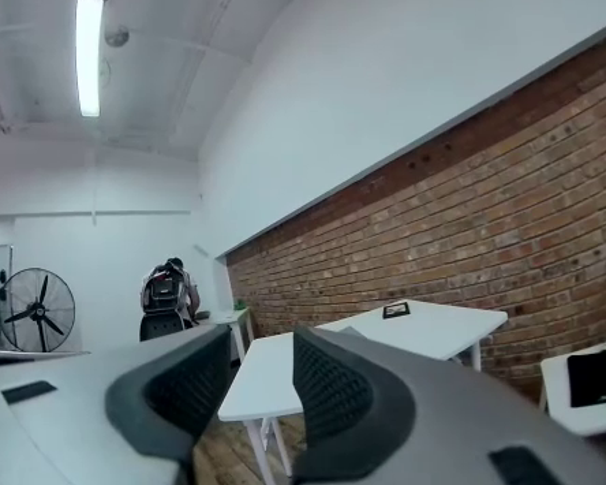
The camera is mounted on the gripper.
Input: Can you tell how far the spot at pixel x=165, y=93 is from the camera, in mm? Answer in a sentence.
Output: In this image, the depth of the spot at pixel x=165, y=93 is roughly 1622 mm.
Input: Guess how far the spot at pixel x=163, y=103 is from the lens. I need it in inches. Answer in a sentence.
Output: Looking through the camera, the spot at pixel x=163, y=103 is about 67.6 in away.
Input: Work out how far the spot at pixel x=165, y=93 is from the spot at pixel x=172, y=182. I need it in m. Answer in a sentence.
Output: The real-world distance between the spot at pixel x=165, y=93 and the spot at pixel x=172, y=182 is approximately 1.187 m.
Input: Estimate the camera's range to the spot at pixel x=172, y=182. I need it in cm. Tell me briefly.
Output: The spot at pixel x=172, y=182 sits 238.5 cm from the camera.
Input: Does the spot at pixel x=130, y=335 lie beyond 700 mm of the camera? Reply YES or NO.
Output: YES
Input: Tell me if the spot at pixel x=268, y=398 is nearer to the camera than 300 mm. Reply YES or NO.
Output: NO
